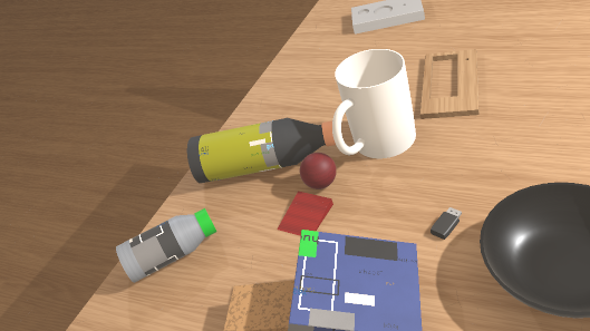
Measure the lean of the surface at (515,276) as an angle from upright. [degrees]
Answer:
56°
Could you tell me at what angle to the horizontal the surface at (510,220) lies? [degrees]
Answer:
51°
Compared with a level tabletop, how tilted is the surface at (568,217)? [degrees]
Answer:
38°
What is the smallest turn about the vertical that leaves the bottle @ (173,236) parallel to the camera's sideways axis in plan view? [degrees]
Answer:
24°
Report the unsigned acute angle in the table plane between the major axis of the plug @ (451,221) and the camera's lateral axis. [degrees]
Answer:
47°
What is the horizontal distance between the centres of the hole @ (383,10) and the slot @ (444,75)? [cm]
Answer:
22.2 centimetres
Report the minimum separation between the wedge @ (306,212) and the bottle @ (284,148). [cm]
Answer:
4.3 centimetres
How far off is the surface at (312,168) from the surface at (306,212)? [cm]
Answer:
4.9 centimetres
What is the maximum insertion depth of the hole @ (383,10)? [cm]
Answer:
0.4 centimetres
